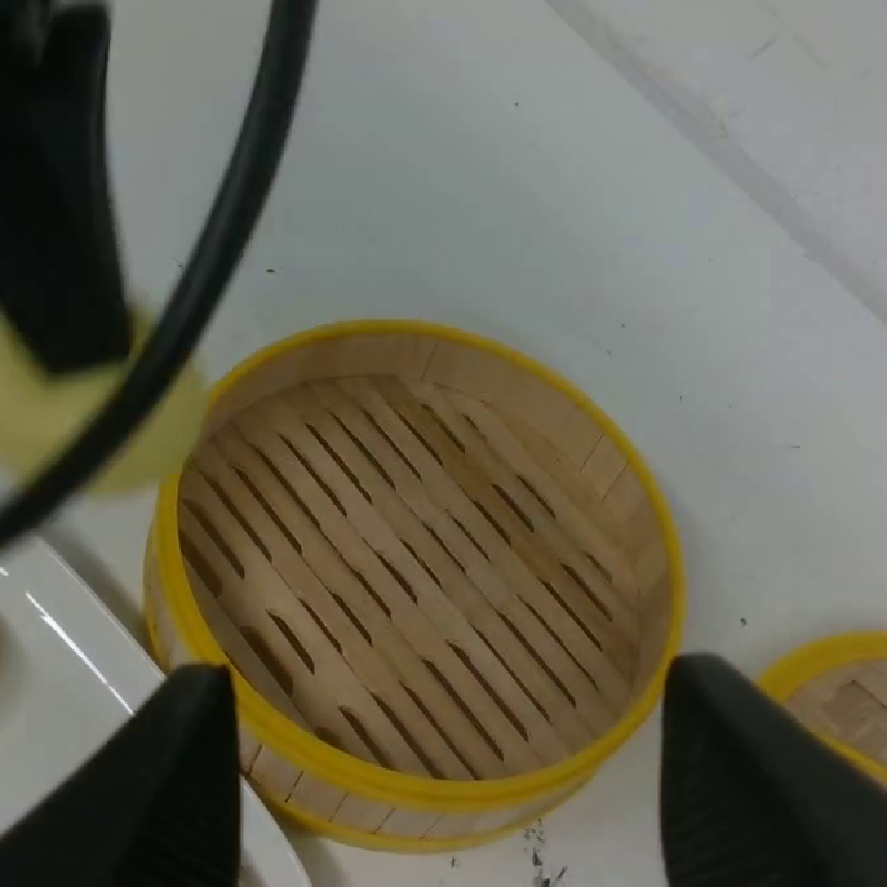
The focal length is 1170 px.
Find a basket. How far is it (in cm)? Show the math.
Pixel: (413, 553)
Endpoints: (249, 359), (574, 789)
Size in the image = sqrt((574 - 249)**2 + (789 - 359)**2) = 539 px
Real size ~ 22.6 cm
Distance from the camera = focal length * real size / size in the image = 1170 * 22.6 / 539 = 49.1 cm
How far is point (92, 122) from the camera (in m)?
0.250
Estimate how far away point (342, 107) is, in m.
0.729
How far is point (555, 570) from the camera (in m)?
0.532
